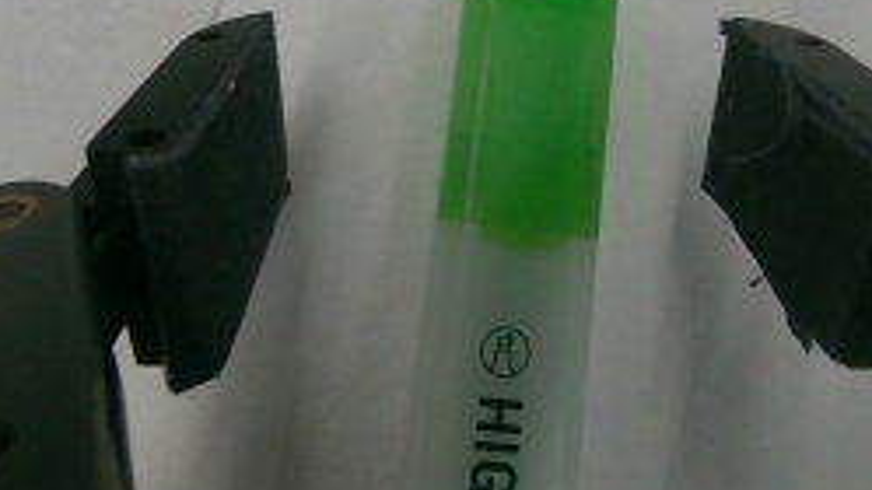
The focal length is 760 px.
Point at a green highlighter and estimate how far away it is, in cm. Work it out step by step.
Location: (520, 302)
Edge pixels: (433, 261), (593, 278)
Apparent size = √((593 - 433)² + (278 - 261)²) = 161 px
Physical size ≈ 2.3 cm
Distance from the camera = focal length × physical size / apparent size = 760 × 2.3 / 161 = 10.9 cm
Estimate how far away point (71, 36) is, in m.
0.118
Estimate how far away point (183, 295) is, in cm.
7.9
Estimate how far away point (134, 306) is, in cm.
7.9
